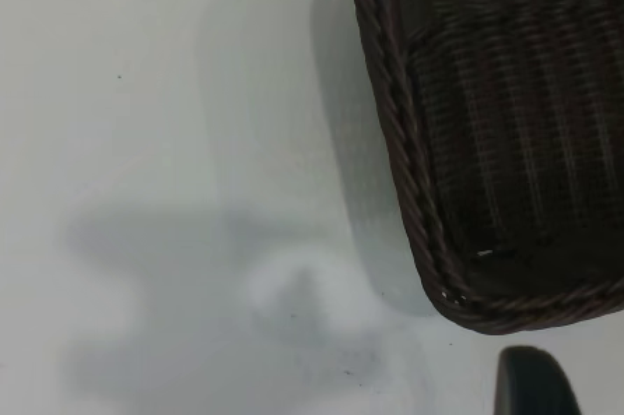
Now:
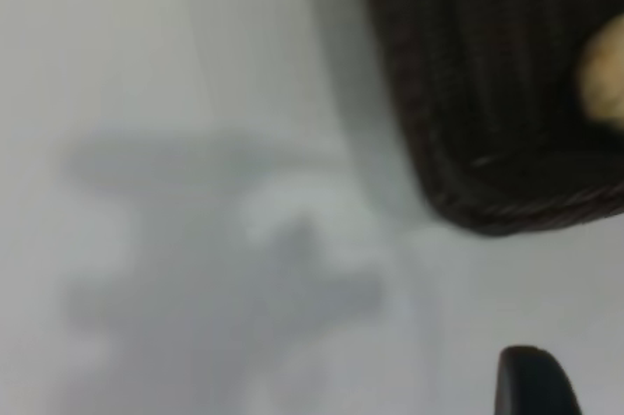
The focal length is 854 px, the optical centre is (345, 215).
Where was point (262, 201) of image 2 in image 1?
[266, 283]
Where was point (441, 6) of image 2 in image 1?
[448, 99]
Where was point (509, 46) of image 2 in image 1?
[514, 140]
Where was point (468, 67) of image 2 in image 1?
[473, 159]
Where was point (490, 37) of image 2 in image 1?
[495, 130]
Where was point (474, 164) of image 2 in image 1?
[478, 253]
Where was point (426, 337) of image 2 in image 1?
out of view
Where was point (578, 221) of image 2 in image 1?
[580, 318]
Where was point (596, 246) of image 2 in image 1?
[597, 338]
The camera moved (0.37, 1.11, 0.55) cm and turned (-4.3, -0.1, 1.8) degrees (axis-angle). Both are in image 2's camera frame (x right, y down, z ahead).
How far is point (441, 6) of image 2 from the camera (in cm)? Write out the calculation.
In image 1: (448, 99)
Lens distortion: small
With the camera's turn undone = (448, 99) rotated by (4.3, 0.1, -1.8) degrees = (446, 30)
Parallax in y = 30 - 6 = 24 px
Pixels from centre = 30 - 215 = -185 px
Depth = (focal length * move down - pixels from centre * move ahead) / parallax = (854 * 1.11 - (-185) * 0.55) / 24 = (947.94 - (-101.75)) / 24 = 1049.69 / 24 = 43.7 cm
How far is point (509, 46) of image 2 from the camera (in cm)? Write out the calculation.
In image 1: (514, 140)
Lens distortion: small
With the camera's turn undone = (514, 140) rotated by (4.3, 0.1, -1.8) degrees = (514, 69)
Parallax in y = 69 - 46 = 23 px
Pixels from centre = 69 - 215 = -146 px
Depth = (focal length * move down - pixels from centre * move ahead) / parallax = (854 * 1.11 - (-146) * 0.55) / 23 = (947.94 - (-80.3)) / 23 = 1028.24 / 23 = 44.7 cm
